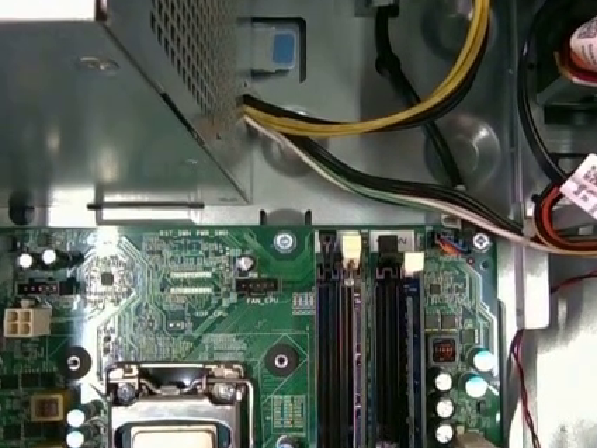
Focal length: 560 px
Input: the green motherboard located at 235,323 vs the spot at 82,155, which is further away
Output: The green motherboard located at 235,323
Input: ok so the spot at 516,363 and the spot at 148,170, which one is further away from the camera in this shot
Output: The spot at 516,363
Input: Estimate how far the spot at 516,363 lies from the green motherboard located at 235,323 in the physical scene. Roughly is fine. Say it as you would aloud.
Output: Eleven centimetres
